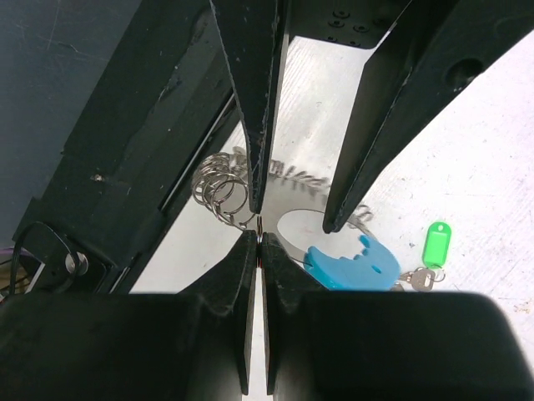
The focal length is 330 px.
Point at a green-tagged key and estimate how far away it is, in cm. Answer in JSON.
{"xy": [438, 236], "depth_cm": 33.2}
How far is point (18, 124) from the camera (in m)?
0.384
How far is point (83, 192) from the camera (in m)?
0.383
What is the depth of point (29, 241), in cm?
39.8
